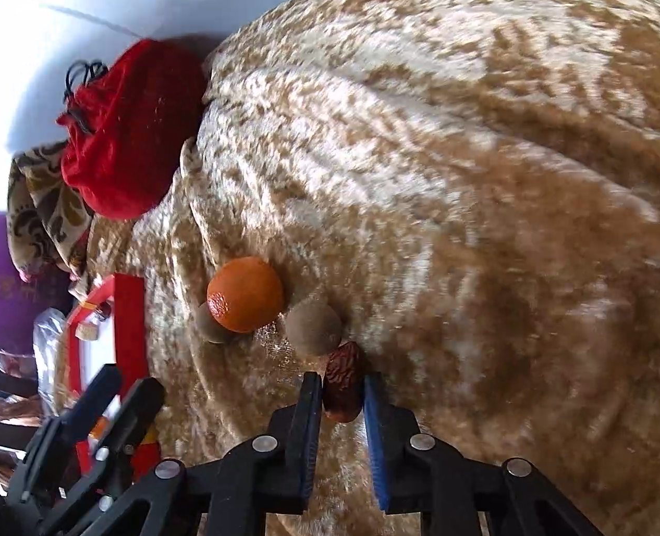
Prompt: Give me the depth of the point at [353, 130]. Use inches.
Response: 4.9in

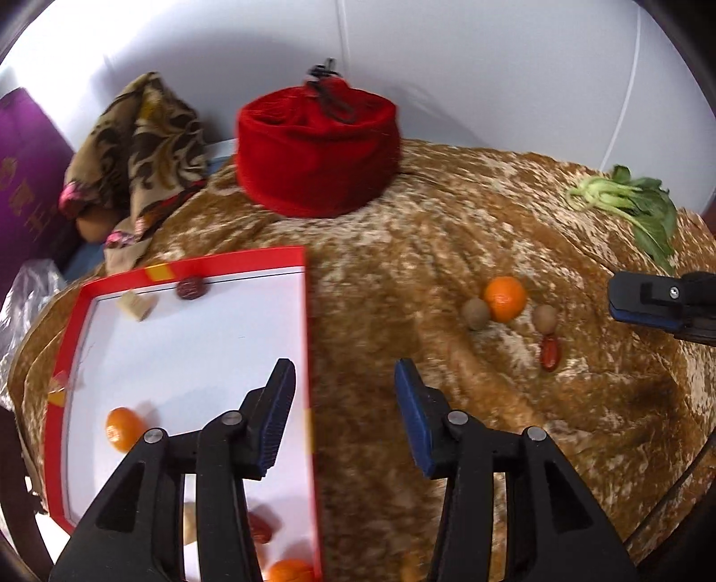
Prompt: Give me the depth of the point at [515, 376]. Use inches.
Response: 6.4in

